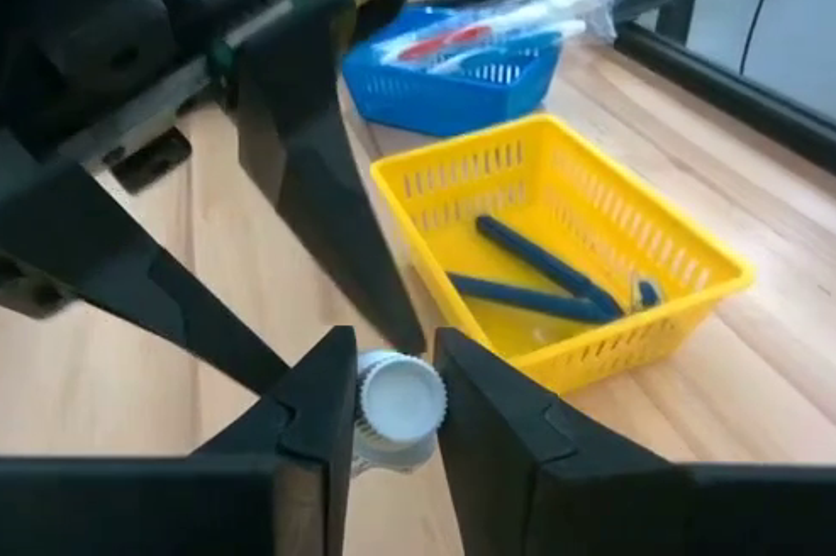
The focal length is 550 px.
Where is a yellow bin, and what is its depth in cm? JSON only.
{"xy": [519, 172], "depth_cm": 33.1}
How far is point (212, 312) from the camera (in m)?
0.111
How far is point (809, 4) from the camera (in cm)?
232.2
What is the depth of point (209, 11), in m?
0.121
